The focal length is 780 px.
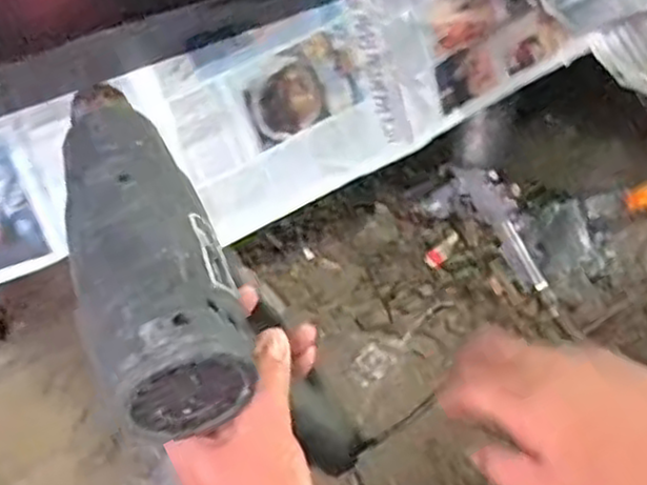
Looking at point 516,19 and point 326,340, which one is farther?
point 326,340

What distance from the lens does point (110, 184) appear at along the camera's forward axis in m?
0.382

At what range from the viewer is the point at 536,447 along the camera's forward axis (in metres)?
0.396

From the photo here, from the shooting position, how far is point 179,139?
673mm

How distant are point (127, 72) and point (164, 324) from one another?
15.64 inches

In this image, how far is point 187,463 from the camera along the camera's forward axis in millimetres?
375

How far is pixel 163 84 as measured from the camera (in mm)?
653

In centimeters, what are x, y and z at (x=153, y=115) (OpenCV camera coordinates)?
(-14.3, -10.7, 65.3)

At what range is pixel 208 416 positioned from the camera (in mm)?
352

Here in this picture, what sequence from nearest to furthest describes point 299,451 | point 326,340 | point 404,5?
point 299,451 < point 404,5 < point 326,340

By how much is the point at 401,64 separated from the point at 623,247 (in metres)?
0.394

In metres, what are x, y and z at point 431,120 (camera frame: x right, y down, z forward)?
(0.111, -0.125, 0.794)

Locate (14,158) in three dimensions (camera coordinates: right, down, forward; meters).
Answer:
(-0.243, -0.066, 0.613)

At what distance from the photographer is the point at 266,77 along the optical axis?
68.1 centimetres

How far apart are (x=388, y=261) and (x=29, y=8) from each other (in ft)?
1.608

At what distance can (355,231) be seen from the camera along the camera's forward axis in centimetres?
95.9

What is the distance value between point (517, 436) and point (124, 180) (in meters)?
0.238

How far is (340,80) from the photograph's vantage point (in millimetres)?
720

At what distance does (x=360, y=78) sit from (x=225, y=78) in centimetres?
13.2

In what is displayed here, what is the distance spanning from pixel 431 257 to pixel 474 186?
0.105 meters

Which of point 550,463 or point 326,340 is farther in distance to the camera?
point 326,340

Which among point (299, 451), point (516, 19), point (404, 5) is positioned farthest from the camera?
point (516, 19)

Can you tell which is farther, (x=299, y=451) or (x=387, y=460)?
(x=387, y=460)
